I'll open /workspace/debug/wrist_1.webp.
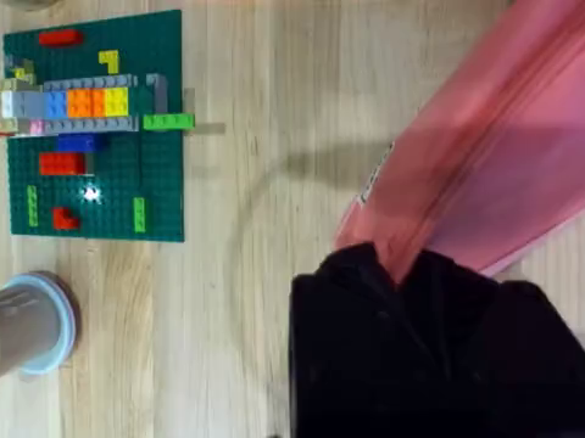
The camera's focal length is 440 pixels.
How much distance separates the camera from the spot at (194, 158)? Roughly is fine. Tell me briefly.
I'd say 31 cm.
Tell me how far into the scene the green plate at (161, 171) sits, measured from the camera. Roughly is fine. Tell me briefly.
Somewhere near 31 cm.
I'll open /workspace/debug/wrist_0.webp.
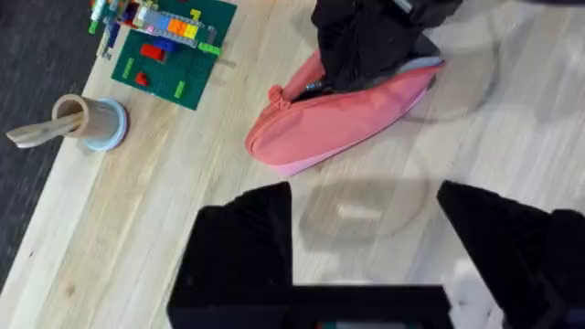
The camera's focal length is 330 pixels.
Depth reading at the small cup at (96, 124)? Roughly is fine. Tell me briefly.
Somewhere near 45 cm.
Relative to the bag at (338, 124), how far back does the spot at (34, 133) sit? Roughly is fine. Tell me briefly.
About 6 cm further away.
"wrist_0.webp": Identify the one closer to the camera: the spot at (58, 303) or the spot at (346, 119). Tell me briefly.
The spot at (346, 119) is nearer the lens.
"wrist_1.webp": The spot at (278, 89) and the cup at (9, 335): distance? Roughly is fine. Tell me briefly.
~24 cm
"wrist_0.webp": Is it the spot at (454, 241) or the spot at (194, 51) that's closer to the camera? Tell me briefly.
The spot at (454, 241) is closest.
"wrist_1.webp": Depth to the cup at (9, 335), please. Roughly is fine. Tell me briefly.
I'd estimate 29 cm.
